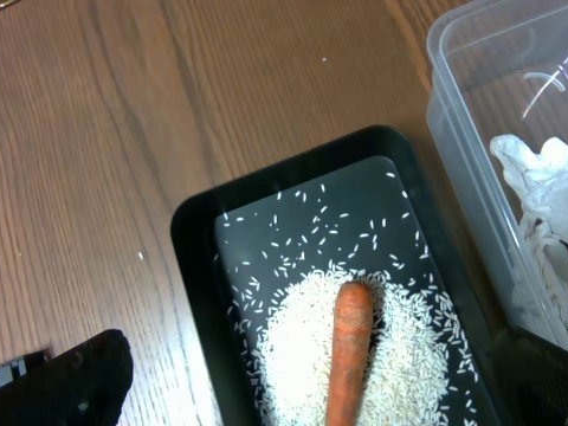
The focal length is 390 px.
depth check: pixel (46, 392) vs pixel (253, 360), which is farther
pixel (253, 360)
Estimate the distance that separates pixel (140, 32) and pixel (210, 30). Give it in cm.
7.2 cm
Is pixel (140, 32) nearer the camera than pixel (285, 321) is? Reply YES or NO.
NO
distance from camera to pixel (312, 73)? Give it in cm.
33.0 cm
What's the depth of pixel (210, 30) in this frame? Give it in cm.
35.9 cm
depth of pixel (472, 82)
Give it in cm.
28.9 cm
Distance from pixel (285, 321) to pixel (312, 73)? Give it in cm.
20.8 cm
